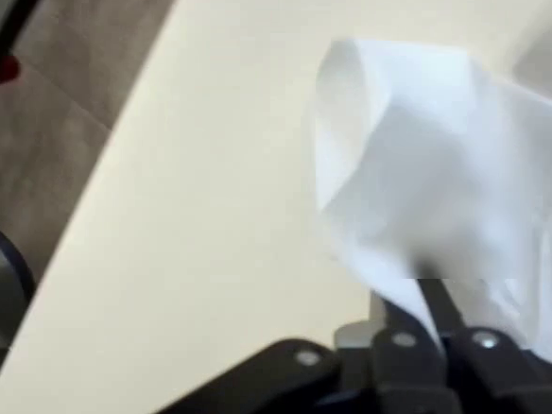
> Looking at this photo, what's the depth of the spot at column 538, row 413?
0.097 metres.
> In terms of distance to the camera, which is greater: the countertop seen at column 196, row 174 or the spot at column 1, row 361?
The spot at column 1, row 361.
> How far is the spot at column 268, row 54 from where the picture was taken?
0.189 metres.
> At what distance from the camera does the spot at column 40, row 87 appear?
1.468 metres.
